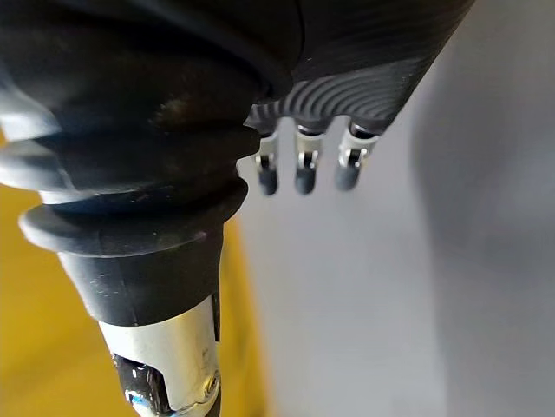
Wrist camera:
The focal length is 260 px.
Q1. Are the camera and the surface at (405,42) separated by more than 30 mm? Write 1 for yes and 0 for no.
A1. 1

Q2. The surface at (127,241) — depth? I need it in millimeters. A rough figure will do. Number only.
A2. 63

Q3. how far away is the surface at (112,264) from the camera in this shot
I need it in millimeters. A rough figure will do. Number only.
A3. 69

